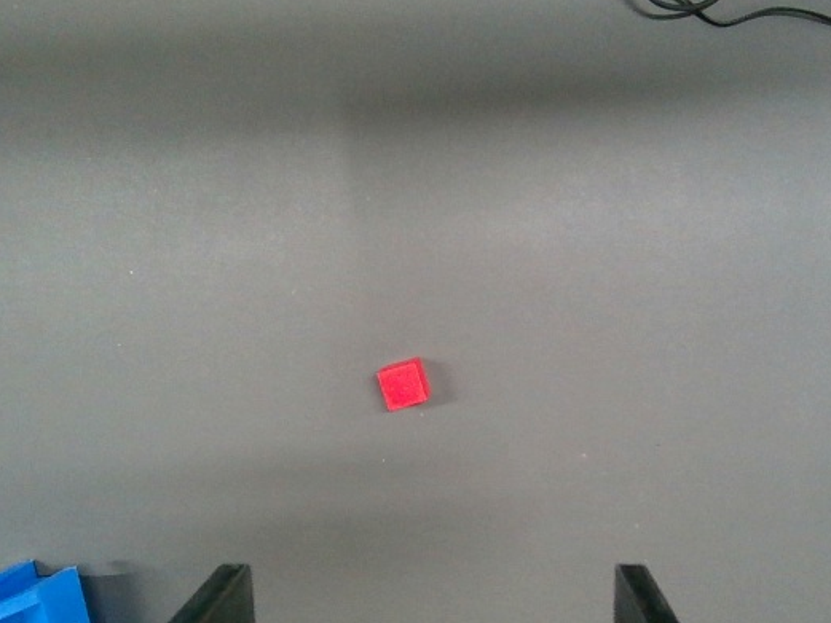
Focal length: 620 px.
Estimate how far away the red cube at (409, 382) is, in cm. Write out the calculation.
Physical size ≈ 4.3 cm
Opposite edges: (381, 392), (425, 377)
Size in the image = √((425 - 381)² + (392 - 377)²) = 46 px
Distance = focal length × physical size / size in the image = 620 × 4.3 / 46 = 58.0 cm
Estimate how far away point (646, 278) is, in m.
0.564
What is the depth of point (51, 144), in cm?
56.5
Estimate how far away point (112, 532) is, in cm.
61.0
